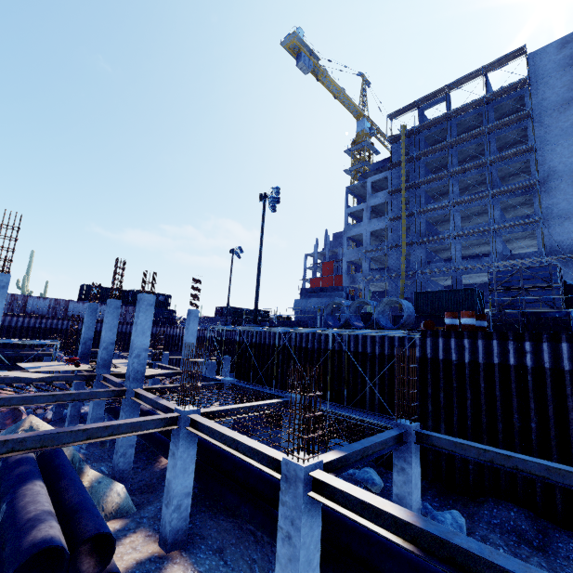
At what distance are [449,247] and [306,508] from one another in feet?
132

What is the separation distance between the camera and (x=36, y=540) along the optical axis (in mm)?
6194

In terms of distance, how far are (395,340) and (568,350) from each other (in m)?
6.18

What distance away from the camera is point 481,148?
3726 centimetres

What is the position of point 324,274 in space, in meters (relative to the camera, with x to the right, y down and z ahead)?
(10.00, -3.14, 77.61)

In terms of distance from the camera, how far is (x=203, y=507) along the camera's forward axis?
36.2 ft

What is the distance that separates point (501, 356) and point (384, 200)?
118 feet

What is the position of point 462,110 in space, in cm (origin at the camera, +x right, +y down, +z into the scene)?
(2182, -2179, 3690)

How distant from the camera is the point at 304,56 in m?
50.3

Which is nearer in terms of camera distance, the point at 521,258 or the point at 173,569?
the point at 173,569

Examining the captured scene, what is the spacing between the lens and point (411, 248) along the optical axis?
39346mm

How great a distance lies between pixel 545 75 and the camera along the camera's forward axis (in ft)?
105

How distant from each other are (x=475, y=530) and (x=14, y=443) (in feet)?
43.8

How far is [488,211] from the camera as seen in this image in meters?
33.7

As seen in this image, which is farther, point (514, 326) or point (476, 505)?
point (514, 326)

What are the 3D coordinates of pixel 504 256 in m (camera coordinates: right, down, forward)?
(23.49, -3.19, 31.91)

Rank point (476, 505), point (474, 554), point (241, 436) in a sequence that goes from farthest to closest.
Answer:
point (476, 505) > point (241, 436) > point (474, 554)

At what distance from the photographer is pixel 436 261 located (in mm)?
41864

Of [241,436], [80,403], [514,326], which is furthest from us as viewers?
[80,403]

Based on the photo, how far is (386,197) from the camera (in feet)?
142

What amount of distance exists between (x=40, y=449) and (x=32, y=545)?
180cm

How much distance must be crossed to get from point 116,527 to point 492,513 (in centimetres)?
1300

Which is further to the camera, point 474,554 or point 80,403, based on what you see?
point 80,403
